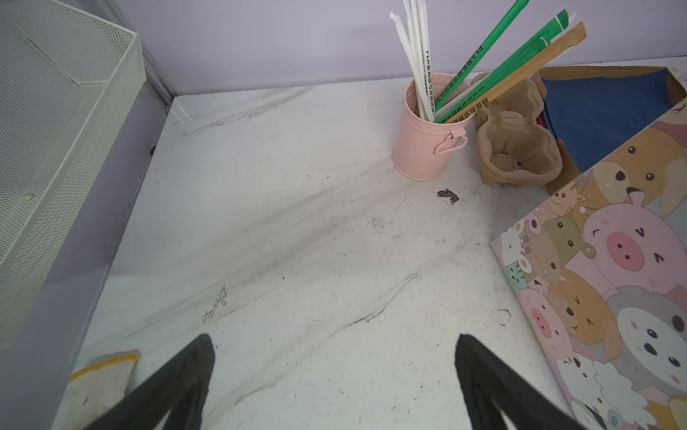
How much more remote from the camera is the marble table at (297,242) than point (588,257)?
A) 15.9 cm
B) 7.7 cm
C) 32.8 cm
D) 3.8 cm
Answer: A) 15.9 cm
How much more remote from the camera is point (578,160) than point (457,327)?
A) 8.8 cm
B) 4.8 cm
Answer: B) 4.8 cm
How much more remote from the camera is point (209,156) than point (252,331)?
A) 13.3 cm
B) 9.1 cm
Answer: A) 13.3 cm
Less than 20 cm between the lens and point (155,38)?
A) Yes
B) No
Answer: B) No
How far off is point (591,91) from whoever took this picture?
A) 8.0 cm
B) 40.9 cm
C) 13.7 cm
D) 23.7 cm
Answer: B) 40.9 cm
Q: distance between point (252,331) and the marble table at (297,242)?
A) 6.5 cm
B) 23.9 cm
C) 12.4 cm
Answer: C) 12.4 cm
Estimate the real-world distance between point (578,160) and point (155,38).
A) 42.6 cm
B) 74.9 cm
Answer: B) 74.9 cm
